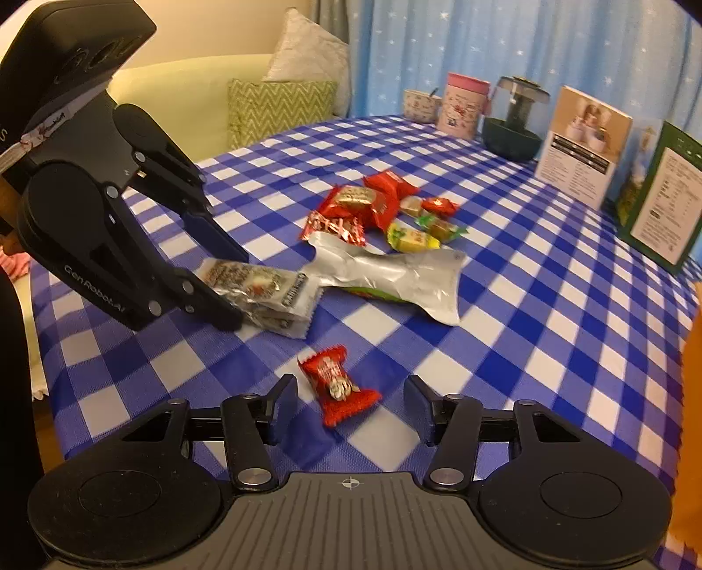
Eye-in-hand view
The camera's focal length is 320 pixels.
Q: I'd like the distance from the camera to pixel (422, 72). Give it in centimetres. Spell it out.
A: eighty-nine centimetres
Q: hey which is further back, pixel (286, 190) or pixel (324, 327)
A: pixel (286, 190)
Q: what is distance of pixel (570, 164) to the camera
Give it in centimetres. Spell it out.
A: forty-two centimetres
